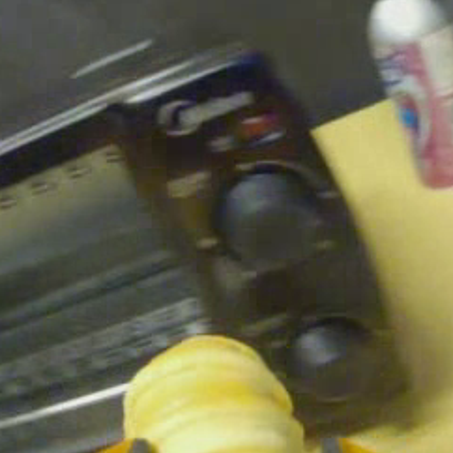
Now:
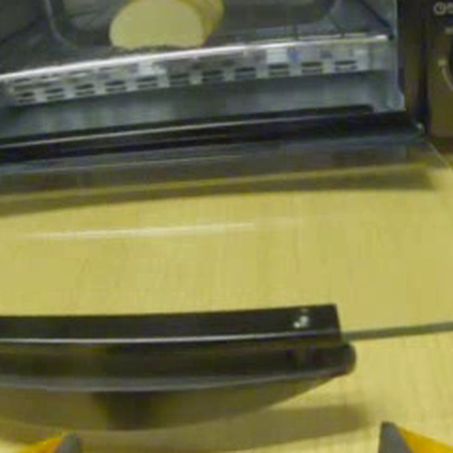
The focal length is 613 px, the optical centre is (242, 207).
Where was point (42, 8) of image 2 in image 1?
out of view
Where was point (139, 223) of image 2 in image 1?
out of view
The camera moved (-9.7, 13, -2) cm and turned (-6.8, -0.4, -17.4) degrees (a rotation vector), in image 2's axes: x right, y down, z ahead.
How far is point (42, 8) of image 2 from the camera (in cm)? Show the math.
Same point in image 1: out of view, so can't triangulate
Estimated depth ≈ 43.9 cm
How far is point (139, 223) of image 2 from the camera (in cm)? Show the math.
Same point in image 1: out of view, so can't triangulate
Estimated depth ≈ 30.2 cm
